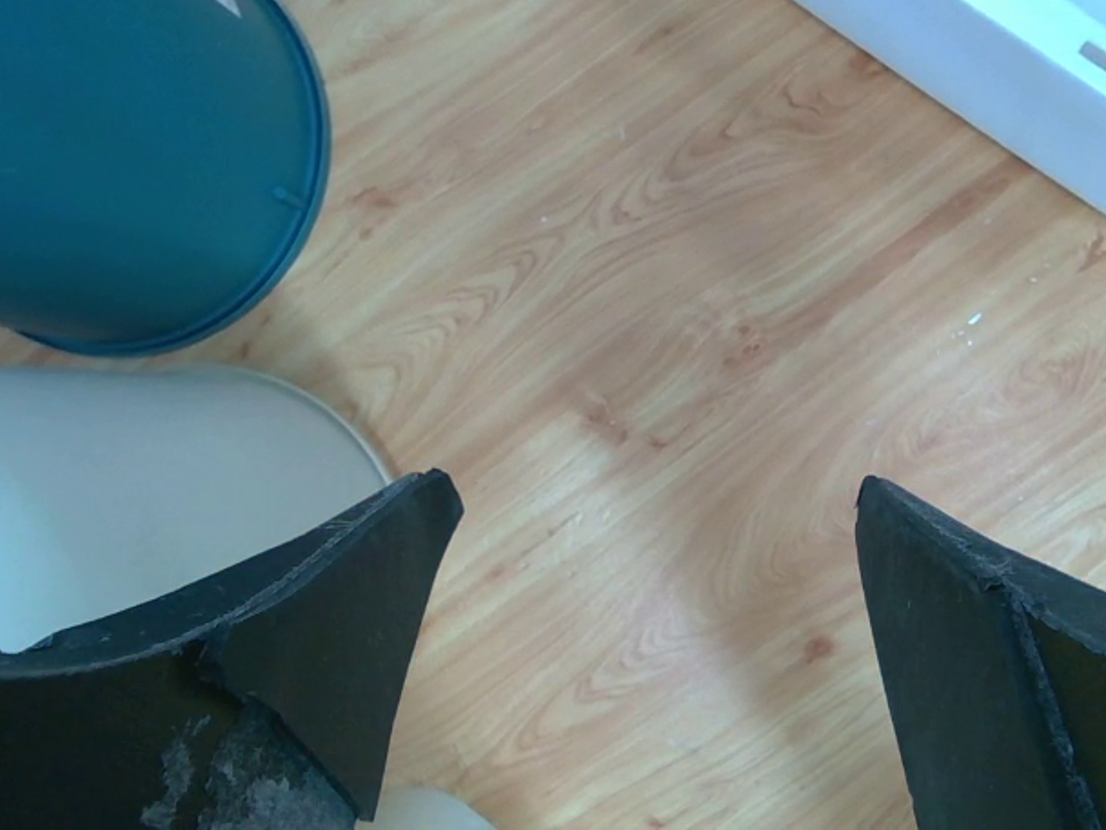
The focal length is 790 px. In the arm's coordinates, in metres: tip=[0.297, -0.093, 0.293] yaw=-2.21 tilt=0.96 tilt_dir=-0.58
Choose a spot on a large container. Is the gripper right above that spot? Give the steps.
Large container: pixel (100, 111)
Going straight down, the gripper lands at: (688, 469)
Error right in the picture ≈ -0.225 m
Error up in the picture ≈ 0.138 m
Picture right, in the arm's axes = (cos(yaw), sin(yaw)) = (cos(-2.21), sin(-2.21)) = (-0.597, -0.803)
Picture up, in the arm's axes = (-sin(yaw), cos(yaw)) = (0.803, -0.597)
Move = error right × picture right + error up × picture up = -0.225 × (-0.597, -0.803) + 0.138 × (0.803, -0.597) = (0.245, 0.098) m
Target = tip + move = (0.297, -0.093) + (0.245, 0.098) = (0.542, 0.005) m
Length of the move = √(0.245² + 0.098²) = 0.264 m
Lined up (within 0.02 m)? 0.264 ≥ 0.02, so no
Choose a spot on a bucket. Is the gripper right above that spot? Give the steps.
Bucket: pixel (79, 485)
Going straight down, the gripper lands at: (688, 469)
Error right in the picture ≈ -0.183 m
Error up in the picture ≈ -0.004 m
Picture right, in the arm's axes = (cos(yaw), sin(yaw)) = (cos(-2.21), sin(-2.21)) = (-0.597, -0.803)
Picture up, in the arm's axes = (-sin(yaw), cos(yaw)) = (0.803, -0.597)
Move = error right × picture right + error up × picture up = -0.183 × (-0.597, -0.803) + (-0.004) × (0.803, -0.597) = (0.106, 0.149) m
Target = tip + move = (0.297, -0.093) + (0.106, 0.149) = (0.403, 0.056) m
Length of the move = √(0.106² + 0.149²) = 0.183 m
Lined up (within 0.02 m)? 0.183 ≥ 0.02, so no
